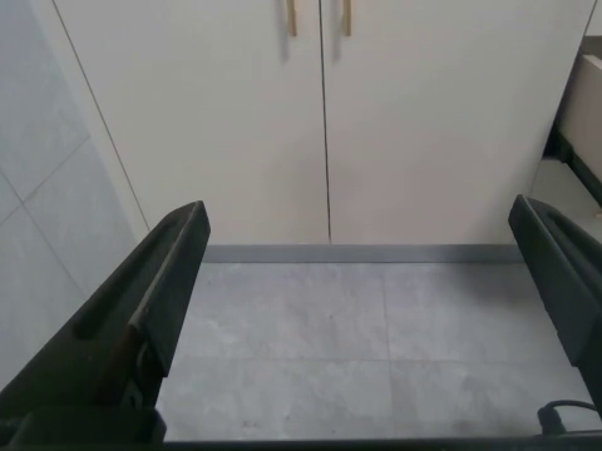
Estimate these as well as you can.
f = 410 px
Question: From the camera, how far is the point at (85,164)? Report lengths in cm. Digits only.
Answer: 78.2

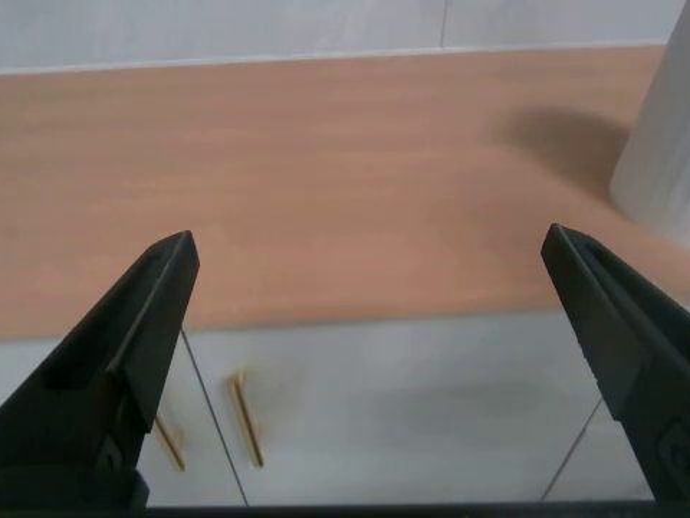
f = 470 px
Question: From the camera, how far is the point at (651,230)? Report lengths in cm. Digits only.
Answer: 41.7

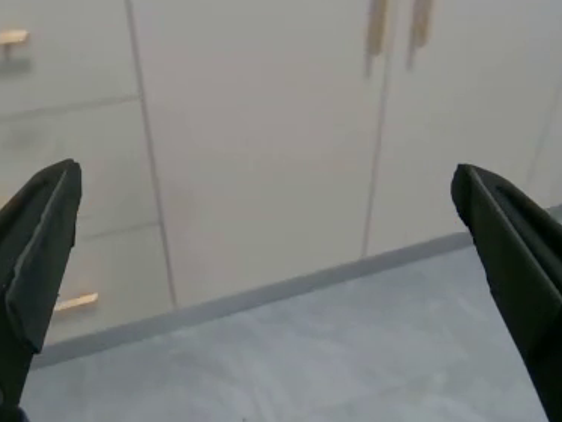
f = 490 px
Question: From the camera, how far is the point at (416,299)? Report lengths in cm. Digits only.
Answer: 114.7

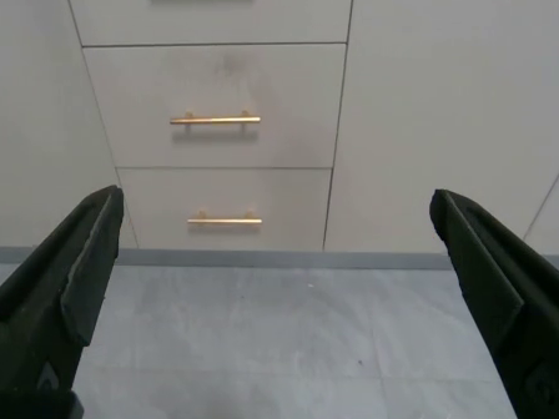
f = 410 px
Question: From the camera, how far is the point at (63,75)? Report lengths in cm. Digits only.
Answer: 66.3

